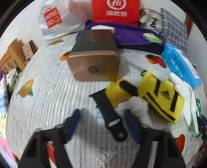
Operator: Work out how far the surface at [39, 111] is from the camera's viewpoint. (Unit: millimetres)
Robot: roughly 120 mm
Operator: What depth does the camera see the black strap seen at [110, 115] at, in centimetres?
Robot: roughly 12.0 cm
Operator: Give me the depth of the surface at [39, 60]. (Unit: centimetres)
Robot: roughly 20.7 cm
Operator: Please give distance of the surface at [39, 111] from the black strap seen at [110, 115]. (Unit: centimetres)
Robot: roughly 14.1 cm
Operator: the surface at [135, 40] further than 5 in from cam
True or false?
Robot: true
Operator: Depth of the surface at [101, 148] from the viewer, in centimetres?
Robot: roughly 9.5 cm
